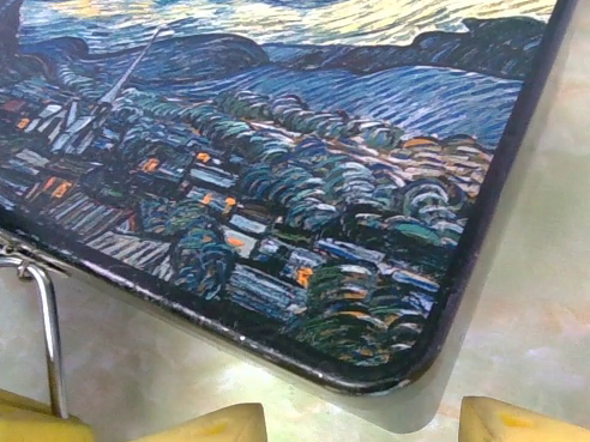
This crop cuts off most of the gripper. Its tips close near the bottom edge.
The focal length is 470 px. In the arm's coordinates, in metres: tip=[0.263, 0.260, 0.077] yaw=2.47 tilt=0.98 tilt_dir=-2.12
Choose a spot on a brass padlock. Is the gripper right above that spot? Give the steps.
Brass padlock: at (18, 436)
Spot straight below the gripper: (362, 423)
Offset right in the image ≈ -0.087 m
Offset up in the image ≈ 0.002 m
Image right, in the arm's axes = (cos(yaw), sin(yaw)) = (cos(2.47), sin(2.47)) = (-0.783, 0.622)
Image up, in the arm's axes = (-sin(yaw), cos(yaw)) = (-0.622, -0.783)
Move = offset right × image right + offset up × image up = -0.087 × (-0.783, 0.622) + 0.002 × (-0.622, -0.783) = (0.067, -0.056) m
Target = tip + move = (0.263, 0.260) + (0.067, -0.056) = (0.330, 0.204) m
Distance to move = √(0.067² + (-0.056)²) = 0.087 m
Lined up (within 0.02 m)? 0.087 ≥ 0.02, so no
